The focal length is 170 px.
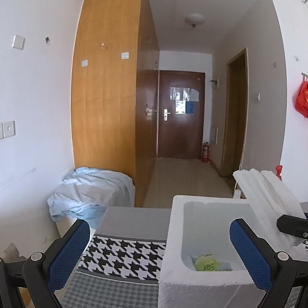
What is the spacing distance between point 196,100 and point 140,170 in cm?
264.4

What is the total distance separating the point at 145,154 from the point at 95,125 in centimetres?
79.2

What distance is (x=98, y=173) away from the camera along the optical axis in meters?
1.385

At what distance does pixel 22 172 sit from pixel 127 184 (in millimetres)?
824

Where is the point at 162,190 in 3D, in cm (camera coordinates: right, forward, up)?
(11.9, 233.4, -50.8)

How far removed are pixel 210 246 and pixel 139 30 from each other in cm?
155.1

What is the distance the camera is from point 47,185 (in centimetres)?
105.5

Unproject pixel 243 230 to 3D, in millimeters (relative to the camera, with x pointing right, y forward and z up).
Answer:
(54, 84, -45)

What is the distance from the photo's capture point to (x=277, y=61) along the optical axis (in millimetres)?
1109

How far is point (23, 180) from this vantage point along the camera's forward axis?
31.81 inches

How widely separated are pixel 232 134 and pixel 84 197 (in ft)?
8.115

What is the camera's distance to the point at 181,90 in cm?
363.2

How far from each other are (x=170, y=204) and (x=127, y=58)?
1.628 metres

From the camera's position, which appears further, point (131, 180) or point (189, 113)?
point (189, 113)

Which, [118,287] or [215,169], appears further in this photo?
[215,169]

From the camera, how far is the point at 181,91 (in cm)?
363.5

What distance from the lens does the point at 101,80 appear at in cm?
127.2

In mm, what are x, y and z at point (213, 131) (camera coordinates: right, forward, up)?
(1276, 3491, 499)

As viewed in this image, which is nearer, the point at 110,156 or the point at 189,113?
the point at 110,156

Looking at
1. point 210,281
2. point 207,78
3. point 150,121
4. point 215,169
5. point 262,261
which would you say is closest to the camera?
point 262,261

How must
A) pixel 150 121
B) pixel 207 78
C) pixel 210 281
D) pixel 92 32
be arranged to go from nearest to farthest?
pixel 210 281, pixel 92 32, pixel 150 121, pixel 207 78

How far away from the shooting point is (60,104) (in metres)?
1.179

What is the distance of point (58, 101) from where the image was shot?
1156mm
